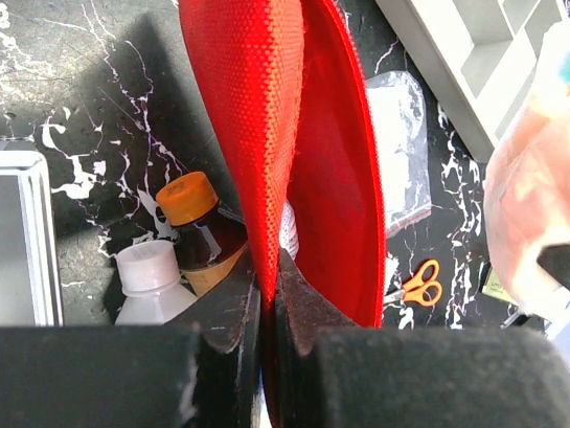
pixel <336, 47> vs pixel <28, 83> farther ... Pixel <28, 83>.
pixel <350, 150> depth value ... 0.136m.
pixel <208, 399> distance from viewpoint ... 0.046m.
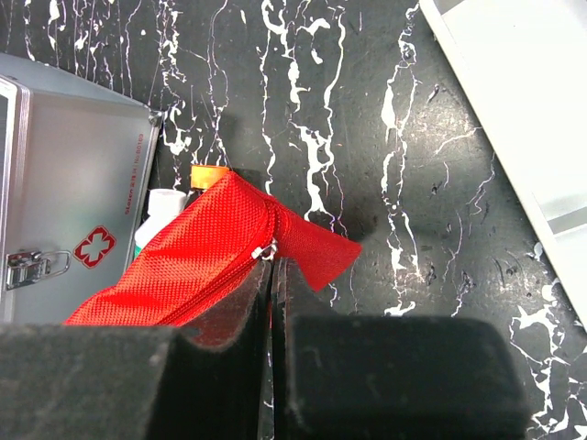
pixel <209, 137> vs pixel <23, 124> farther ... Pixel <209, 137>.
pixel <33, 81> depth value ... 0.239m.
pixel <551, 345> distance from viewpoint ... 0.218m.
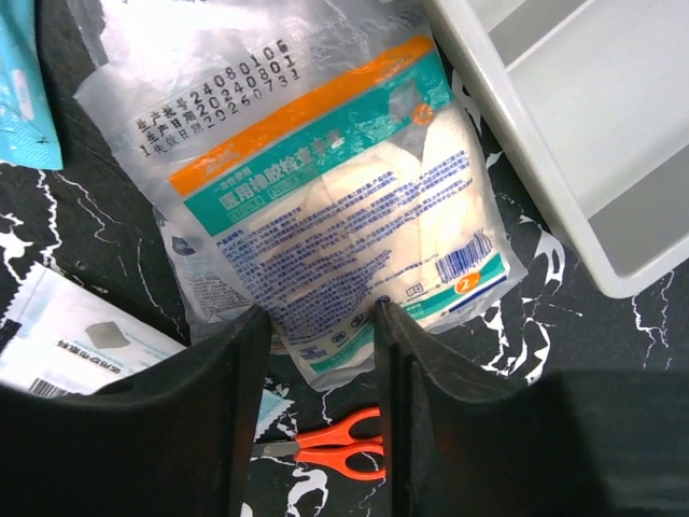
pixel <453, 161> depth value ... 0.122m.
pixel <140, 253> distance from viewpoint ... 0.140m.
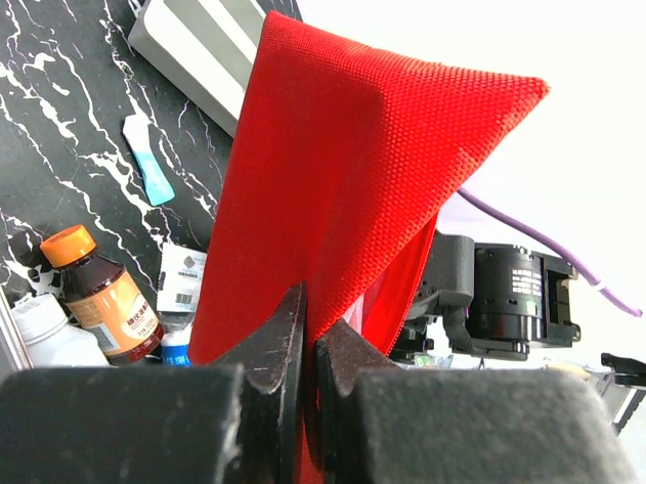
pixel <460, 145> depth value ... 0.090m.
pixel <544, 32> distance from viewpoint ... 0.524m.
